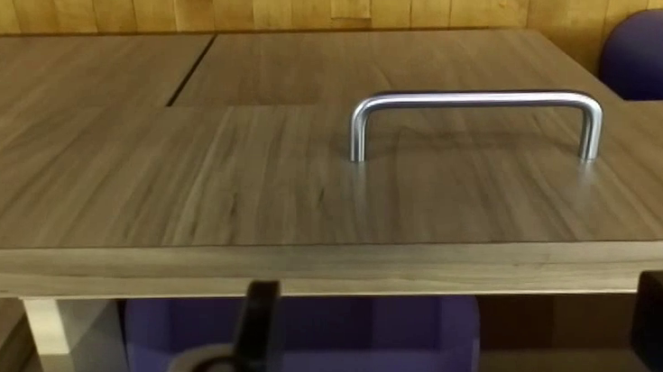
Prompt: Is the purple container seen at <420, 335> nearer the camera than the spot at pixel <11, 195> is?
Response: No

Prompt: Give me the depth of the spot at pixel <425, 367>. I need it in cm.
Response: About 33.6 cm

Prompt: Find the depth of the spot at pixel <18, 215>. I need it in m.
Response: About 0.261 m

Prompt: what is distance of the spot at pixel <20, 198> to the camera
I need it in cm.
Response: About 27.4 cm

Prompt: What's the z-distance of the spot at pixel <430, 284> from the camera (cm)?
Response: About 23.8 cm

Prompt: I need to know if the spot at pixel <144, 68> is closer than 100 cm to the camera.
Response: Yes

